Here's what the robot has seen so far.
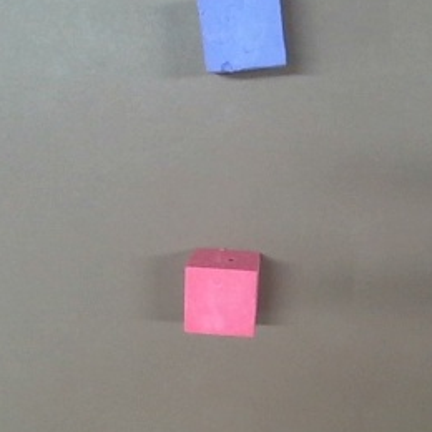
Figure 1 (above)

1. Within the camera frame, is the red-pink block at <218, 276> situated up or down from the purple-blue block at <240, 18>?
down
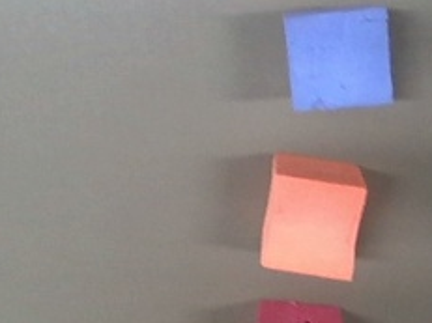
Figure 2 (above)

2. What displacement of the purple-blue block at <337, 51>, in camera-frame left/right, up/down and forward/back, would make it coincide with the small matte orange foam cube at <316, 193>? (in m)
left: 0.011 m, down: 0.088 m, forward: 0.021 m
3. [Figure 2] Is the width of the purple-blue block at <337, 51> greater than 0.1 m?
no
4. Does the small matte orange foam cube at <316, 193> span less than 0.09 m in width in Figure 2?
yes
